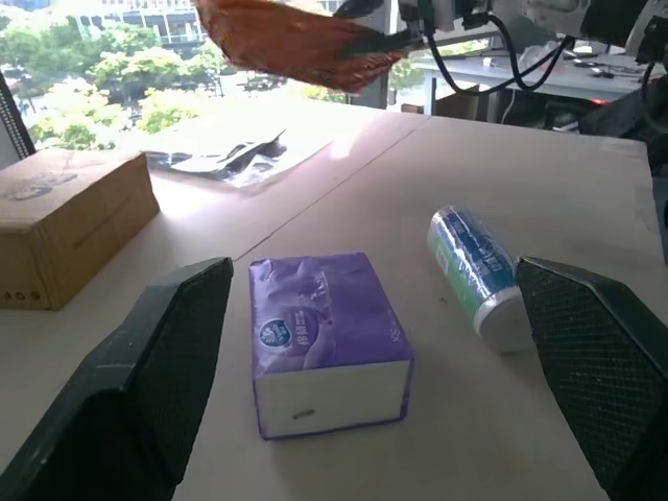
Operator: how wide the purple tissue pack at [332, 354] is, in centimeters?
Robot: 8
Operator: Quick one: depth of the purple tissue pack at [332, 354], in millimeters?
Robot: 211
